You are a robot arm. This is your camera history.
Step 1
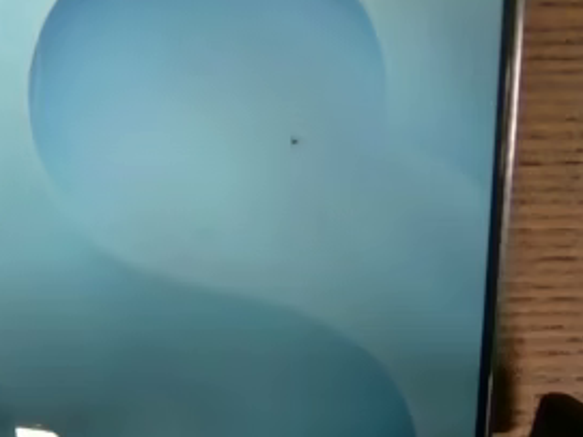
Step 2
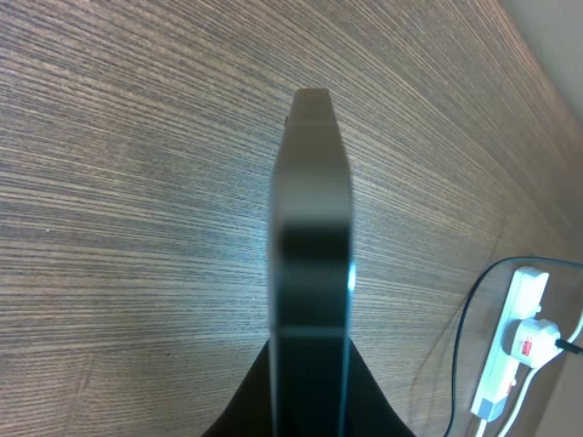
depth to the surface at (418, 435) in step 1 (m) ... 0.101
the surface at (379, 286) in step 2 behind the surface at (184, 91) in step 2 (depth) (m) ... 0.127
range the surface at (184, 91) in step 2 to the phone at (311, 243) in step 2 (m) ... 0.143
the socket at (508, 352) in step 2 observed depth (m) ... 0.465
